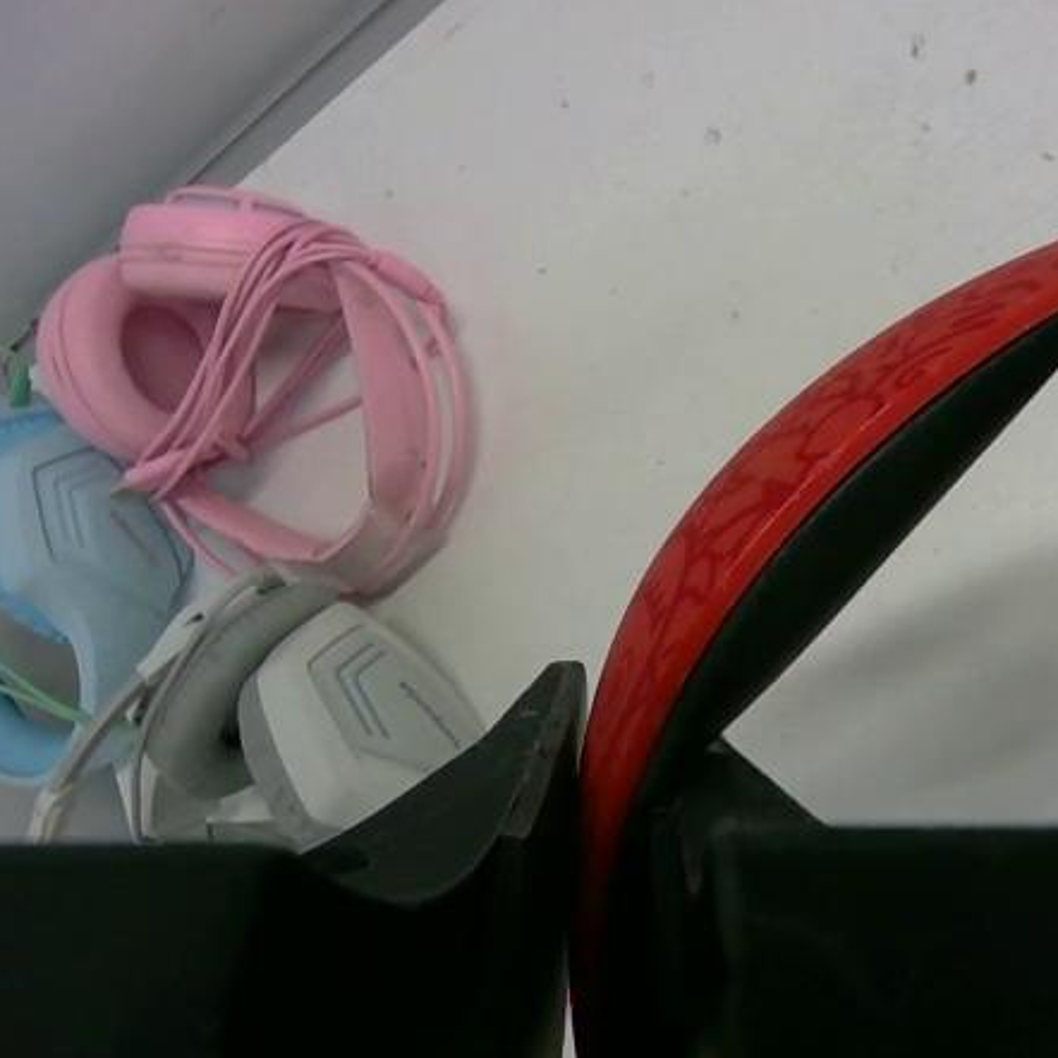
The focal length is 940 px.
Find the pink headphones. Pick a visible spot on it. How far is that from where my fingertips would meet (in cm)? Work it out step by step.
Where the fingertips would meet: at (615, 682), depth: about 14.9 cm
Pink headphones: at (149, 341), depth: about 45.9 cm
Forward = object depth - fingertip depth = 45.9 - 14.9 = 31.0 cm
Right of the fingertips: about -24.3 cm
Down from the fingertips: about -13.4 cm
Distance = sqrt(forward^2 + right^2 + down^2) = sqrt(31.0^2 + (-24.3)^2 + (-13.4)^2) = 41.6 cm
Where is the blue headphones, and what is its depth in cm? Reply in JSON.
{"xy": [5, 506], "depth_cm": 43.9}
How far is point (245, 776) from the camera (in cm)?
42.7
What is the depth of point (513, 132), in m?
0.45
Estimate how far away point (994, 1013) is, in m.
0.03
